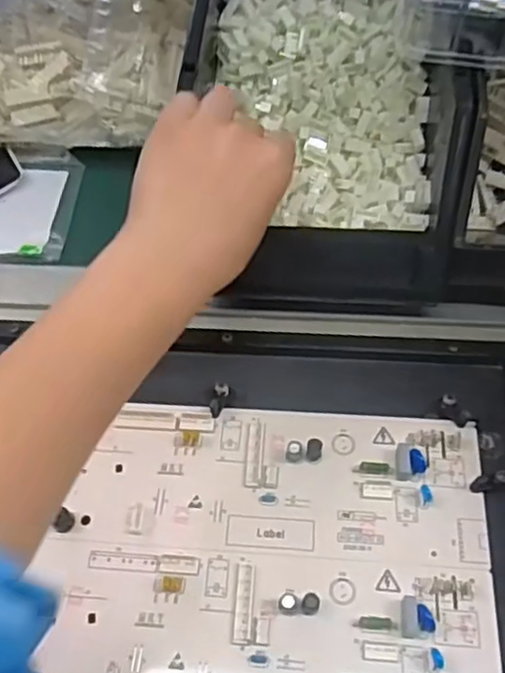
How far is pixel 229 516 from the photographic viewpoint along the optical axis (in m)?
0.355

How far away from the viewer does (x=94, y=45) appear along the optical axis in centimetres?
45.8

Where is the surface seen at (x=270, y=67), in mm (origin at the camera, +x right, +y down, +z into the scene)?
(11, -167, 429)

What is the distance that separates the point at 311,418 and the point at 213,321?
88 mm

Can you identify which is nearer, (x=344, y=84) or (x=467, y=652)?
(x=467, y=652)

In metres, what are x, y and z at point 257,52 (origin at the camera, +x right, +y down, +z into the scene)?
(0.003, -0.174, 0.424)

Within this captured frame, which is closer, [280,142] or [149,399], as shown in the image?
[280,142]

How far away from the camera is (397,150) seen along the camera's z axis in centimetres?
41.8

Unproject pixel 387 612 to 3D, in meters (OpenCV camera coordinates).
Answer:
(0.068, 0.138, 0.323)

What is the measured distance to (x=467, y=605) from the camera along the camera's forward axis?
327 mm

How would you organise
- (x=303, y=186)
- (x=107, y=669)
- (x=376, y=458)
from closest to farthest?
(x=107, y=669)
(x=376, y=458)
(x=303, y=186)

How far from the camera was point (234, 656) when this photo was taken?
1.029ft

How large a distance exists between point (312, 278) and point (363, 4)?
178 mm

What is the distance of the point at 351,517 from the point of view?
0.352 meters

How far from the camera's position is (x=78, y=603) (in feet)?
1.082

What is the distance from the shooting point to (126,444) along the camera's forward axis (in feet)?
1.240

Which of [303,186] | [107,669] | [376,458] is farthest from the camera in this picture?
[303,186]

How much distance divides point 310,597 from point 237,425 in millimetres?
108

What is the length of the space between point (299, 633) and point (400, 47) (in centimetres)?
34.5

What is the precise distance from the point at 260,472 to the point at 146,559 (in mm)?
77

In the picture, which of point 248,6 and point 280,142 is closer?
point 280,142

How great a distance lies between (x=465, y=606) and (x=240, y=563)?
0.115 meters

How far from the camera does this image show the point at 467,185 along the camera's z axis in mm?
362
